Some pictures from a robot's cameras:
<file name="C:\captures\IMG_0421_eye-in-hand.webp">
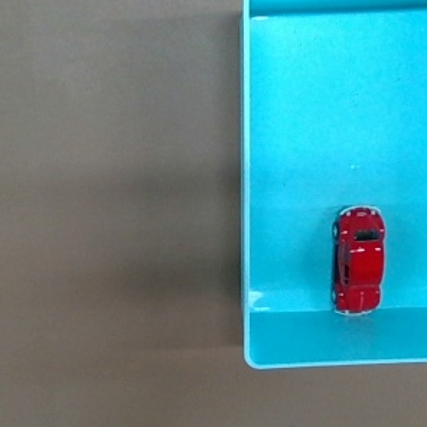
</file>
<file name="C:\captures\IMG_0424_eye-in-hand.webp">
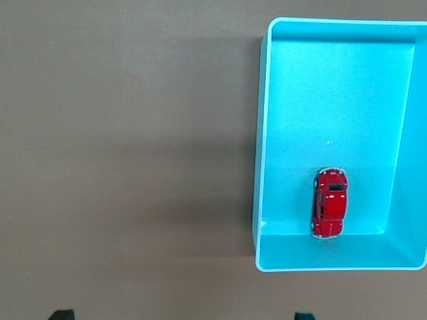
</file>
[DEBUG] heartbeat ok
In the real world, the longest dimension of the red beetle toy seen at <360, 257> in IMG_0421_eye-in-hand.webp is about 11 cm.
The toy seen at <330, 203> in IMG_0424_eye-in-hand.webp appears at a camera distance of 55 cm.
